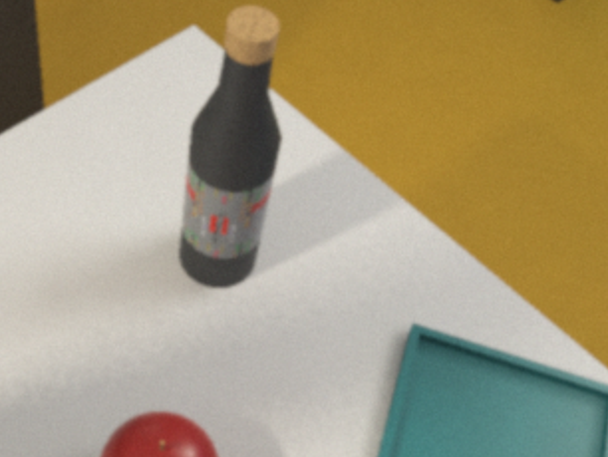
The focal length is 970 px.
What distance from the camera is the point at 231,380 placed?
688 mm

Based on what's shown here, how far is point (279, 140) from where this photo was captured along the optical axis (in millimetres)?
639

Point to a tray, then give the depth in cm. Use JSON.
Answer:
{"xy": [499, 452], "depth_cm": 68.7}

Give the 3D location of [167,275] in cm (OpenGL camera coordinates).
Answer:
(-10.3, -3.5, -73.3)

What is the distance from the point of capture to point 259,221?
68.8cm

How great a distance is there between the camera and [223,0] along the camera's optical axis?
2350mm

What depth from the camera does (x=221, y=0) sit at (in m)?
2.349

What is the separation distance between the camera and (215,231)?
2.223 ft

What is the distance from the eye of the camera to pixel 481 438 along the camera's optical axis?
691mm

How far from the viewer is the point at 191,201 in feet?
2.199

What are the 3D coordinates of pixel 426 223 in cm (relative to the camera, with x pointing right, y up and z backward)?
(9.7, 0.3, -80.4)

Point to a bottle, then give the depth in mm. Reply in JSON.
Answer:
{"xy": [233, 157], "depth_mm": 620}
